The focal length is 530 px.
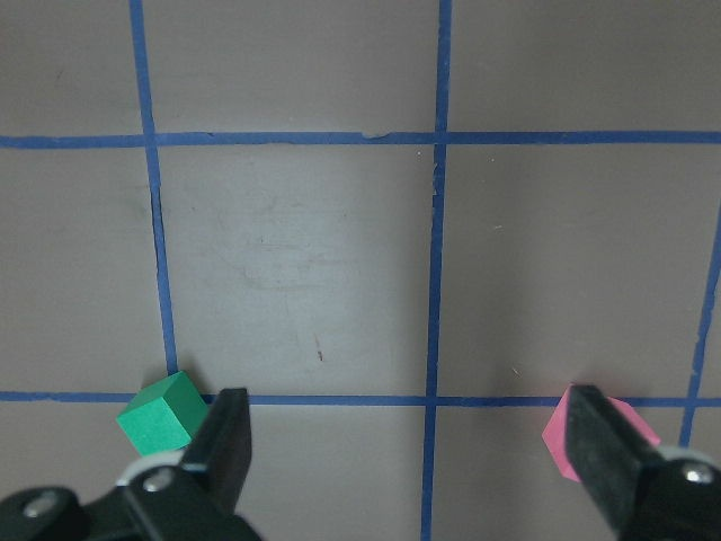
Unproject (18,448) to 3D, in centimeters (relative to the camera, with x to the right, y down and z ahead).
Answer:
(-34.3, 17.5, 51.1)

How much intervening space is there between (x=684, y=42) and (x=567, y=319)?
239mm

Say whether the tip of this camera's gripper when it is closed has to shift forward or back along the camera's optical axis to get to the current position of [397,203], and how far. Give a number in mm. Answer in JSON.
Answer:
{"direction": "forward", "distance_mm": 285}

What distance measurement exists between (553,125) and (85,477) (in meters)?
0.544

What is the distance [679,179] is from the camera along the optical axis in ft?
1.422

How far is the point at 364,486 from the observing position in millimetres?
514

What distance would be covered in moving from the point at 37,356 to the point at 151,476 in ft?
1.550

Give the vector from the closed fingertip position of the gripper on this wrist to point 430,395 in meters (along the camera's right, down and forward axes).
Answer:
(0.045, 0.078, 0.329)

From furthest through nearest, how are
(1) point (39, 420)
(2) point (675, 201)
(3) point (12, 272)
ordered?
(1) point (39, 420) → (3) point (12, 272) → (2) point (675, 201)

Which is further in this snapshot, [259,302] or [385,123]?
[259,302]

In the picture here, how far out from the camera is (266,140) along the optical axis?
0.433 m

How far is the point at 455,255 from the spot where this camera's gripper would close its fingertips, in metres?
0.305

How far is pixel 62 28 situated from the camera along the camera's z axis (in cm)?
41.4

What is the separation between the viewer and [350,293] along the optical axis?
465mm

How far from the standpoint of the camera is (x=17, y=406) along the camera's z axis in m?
0.500

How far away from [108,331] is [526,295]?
0.377m

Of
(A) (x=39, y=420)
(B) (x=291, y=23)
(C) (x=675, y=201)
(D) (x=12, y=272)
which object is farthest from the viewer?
(A) (x=39, y=420)

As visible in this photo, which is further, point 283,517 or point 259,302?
point 283,517

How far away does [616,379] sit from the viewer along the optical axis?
48.0 cm

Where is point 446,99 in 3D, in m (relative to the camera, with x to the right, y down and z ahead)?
(0.062, -0.135, 0.422)

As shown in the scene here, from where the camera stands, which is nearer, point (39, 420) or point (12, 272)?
point (12, 272)

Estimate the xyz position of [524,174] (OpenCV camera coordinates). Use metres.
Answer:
(0.128, -0.078, 0.435)

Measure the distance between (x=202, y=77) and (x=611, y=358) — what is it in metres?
0.426

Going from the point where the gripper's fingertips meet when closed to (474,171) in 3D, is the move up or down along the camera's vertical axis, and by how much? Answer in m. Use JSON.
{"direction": "up", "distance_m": 0.119}

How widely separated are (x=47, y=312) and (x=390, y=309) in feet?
1.015

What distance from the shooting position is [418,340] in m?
0.475

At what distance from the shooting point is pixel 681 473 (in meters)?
0.099
